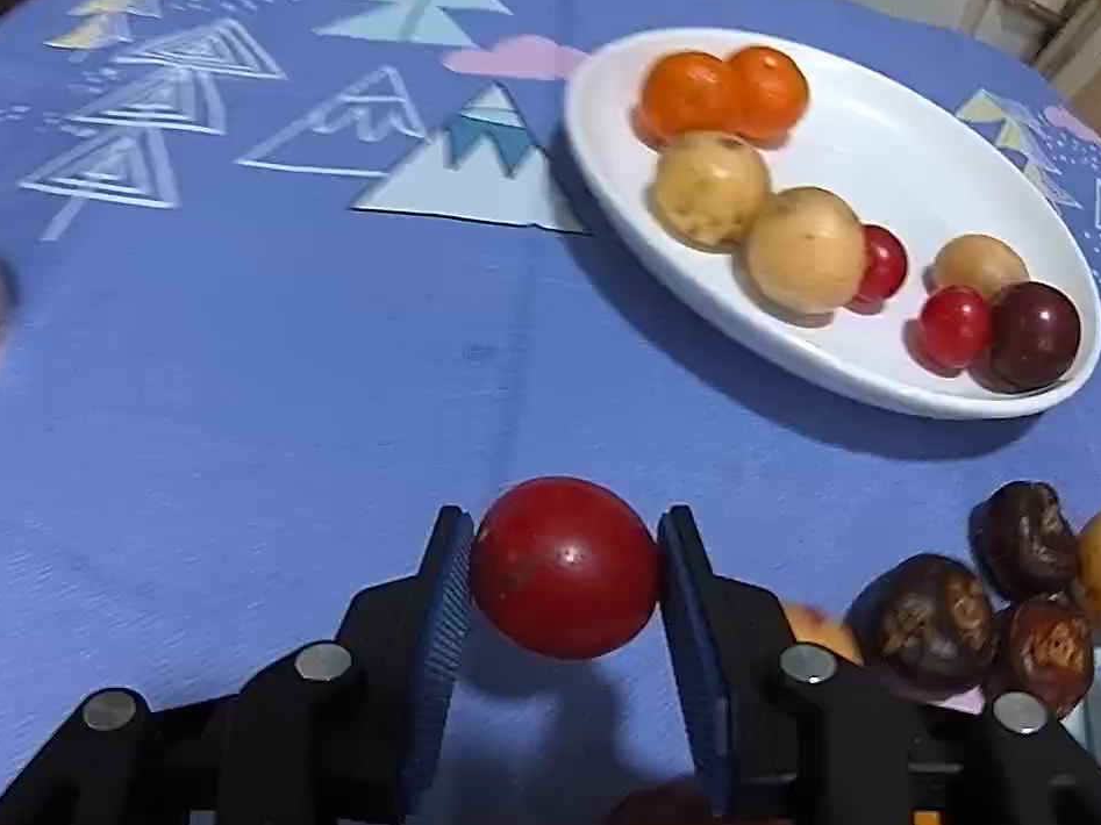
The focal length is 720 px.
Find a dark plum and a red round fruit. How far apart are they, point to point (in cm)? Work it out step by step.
Dark plum: at (1032, 331), depth: about 21.5 cm
Red round fruit: at (564, 568), depth: about 10.5 cm
Offset across the image: about 17.2 cm
Depth offset = 21.5 - 10.5 = 11.0 cm
Total distance = sqrt(offset across the image^2 + depth offset^2) = sqrt(17.2^2 + 11.0^2) = 20.4 cm
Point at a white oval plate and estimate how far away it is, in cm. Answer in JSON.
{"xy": [912, 135], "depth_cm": 35.2}
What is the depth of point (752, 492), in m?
0.207
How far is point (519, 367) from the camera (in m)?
0.224
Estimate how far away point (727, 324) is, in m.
0.217
